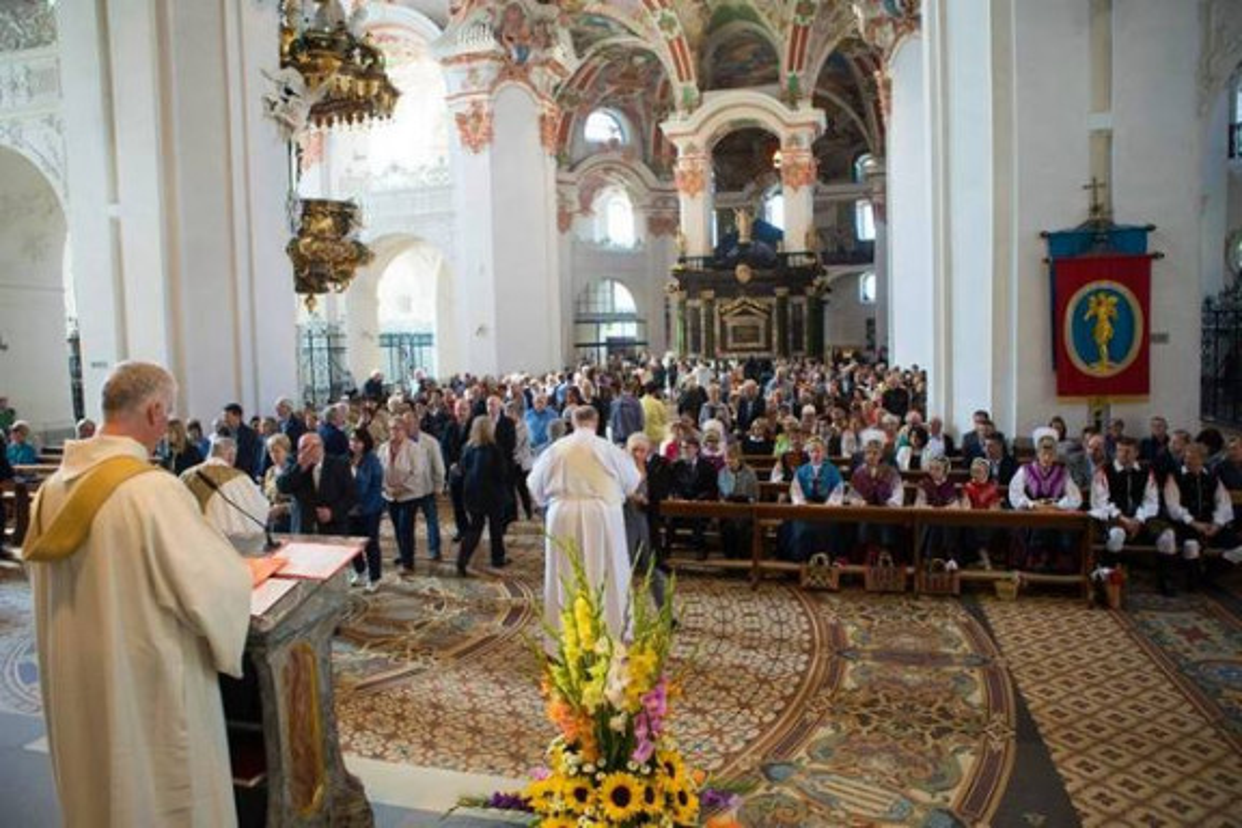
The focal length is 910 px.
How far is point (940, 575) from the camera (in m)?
7.385
